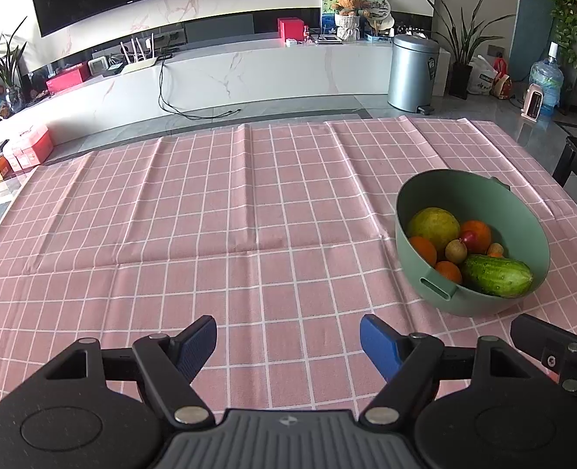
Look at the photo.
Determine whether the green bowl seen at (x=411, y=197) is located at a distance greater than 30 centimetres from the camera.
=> yes
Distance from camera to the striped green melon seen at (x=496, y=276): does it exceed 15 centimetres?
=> yes
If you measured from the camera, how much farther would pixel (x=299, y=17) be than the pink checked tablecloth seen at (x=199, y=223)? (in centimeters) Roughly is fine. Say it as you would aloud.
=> one hundred eighteen centimetres
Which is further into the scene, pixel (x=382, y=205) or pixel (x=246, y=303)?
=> pixel (x=382, y=205)
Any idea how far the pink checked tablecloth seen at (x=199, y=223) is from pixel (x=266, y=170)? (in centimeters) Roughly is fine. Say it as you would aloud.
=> fifteen centimetres
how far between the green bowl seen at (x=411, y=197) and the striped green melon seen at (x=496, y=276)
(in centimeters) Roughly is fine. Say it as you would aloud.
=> sixteen centimetres
